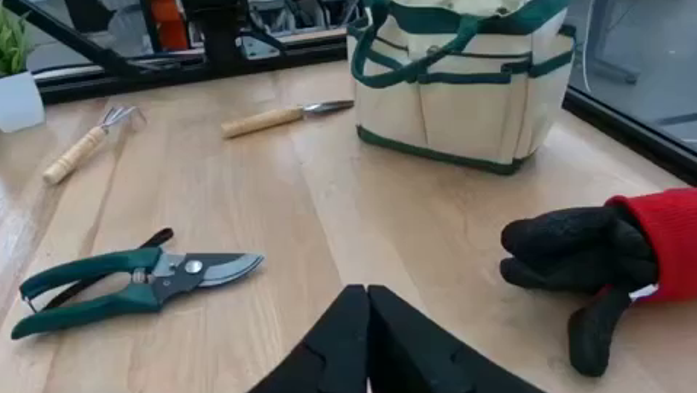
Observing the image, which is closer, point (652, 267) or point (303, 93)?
point (652, 267)

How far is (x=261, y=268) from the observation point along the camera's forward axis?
1.118 feet

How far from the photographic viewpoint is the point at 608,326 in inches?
10.29

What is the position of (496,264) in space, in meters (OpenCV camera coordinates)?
(0.103, 0.048, 0.334)

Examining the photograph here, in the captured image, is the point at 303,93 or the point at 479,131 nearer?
the point at 479,131

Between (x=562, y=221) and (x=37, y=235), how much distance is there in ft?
1.35

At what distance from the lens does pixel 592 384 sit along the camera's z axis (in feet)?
0.82

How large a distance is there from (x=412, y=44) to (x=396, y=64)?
0.03 meters

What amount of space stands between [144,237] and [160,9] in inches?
94.74

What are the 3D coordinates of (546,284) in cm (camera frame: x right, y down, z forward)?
(12.2, 5.5, 29.8)

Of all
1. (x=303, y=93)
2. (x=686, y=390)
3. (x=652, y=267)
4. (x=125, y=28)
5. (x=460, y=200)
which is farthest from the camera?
(x=125, y=28)

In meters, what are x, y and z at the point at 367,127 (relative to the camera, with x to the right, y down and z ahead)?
(0.018, -0.069, 0.485)

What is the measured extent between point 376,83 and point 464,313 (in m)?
0.23

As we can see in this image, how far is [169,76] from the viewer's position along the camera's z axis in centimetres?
69.3

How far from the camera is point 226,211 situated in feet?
1.33

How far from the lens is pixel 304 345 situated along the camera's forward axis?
0.07 metres

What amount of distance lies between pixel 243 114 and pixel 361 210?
0.26 m

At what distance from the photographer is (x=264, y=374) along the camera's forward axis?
26.1 centimetres

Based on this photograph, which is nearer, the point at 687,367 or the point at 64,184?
the point at 687,367

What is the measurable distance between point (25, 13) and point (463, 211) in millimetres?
609

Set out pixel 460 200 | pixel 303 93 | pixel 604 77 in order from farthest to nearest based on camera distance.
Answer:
pixel 604 77 > pixel 303 93 > pixel 460 200

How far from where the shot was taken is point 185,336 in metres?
0.29

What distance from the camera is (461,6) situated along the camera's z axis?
1.571ft
